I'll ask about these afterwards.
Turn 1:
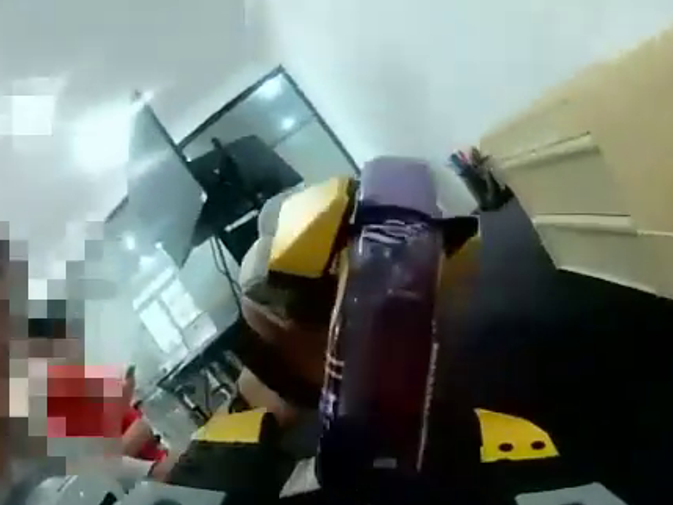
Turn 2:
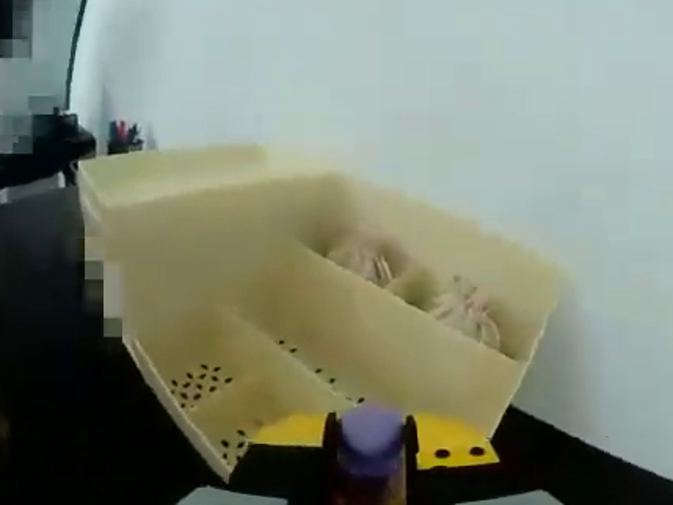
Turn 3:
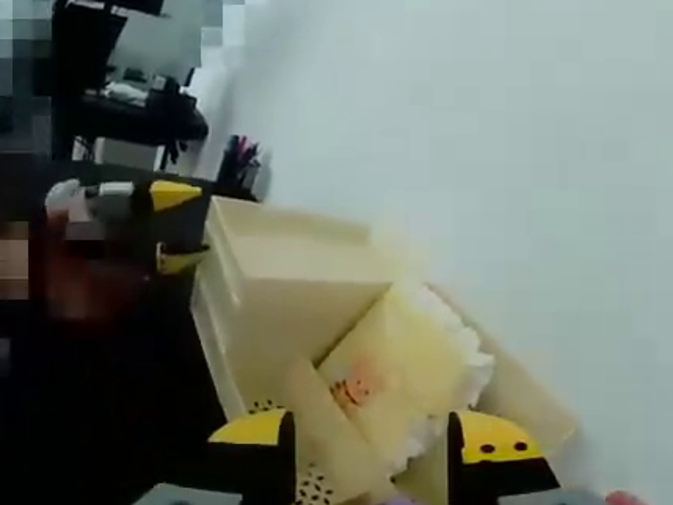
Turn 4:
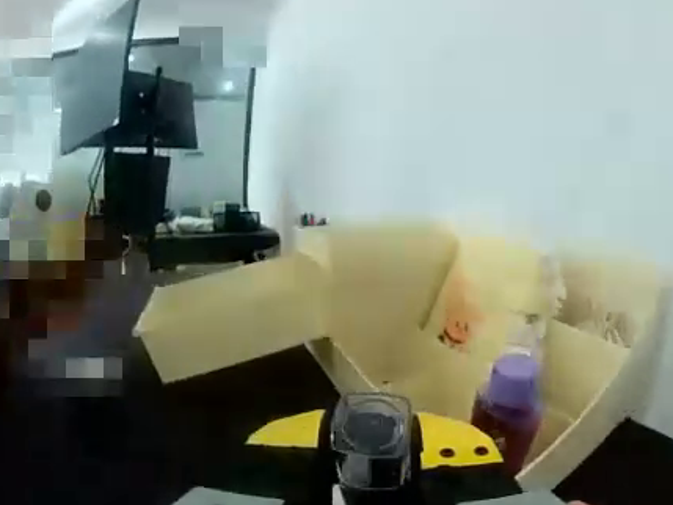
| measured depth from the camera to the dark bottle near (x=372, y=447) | 87mm |
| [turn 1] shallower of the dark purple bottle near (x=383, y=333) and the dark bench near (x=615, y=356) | the dark purple bottle |
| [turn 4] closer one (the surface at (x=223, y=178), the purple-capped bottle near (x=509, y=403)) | the purple-capped bottle near (x=509, y=403) |
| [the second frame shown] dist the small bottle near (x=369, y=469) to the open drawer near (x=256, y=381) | 136mm |
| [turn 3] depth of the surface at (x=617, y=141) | 205mm |
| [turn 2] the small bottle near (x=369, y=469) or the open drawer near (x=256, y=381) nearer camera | the small bottle |
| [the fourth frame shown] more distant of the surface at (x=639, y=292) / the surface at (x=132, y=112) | the surface at (x=132, y=112) |
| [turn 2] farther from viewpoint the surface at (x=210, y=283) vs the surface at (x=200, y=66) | the surface at (x=200, y=66) |
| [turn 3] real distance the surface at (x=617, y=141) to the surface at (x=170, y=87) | 1550mm |
